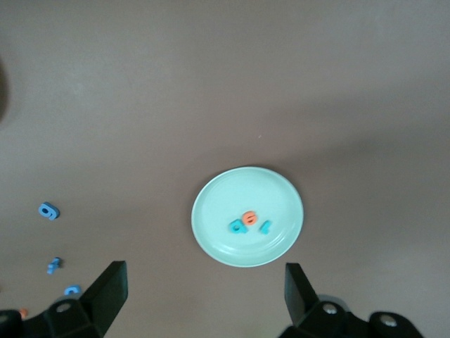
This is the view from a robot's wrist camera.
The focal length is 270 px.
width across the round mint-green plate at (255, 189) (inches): 7.8
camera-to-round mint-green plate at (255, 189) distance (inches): 19.3
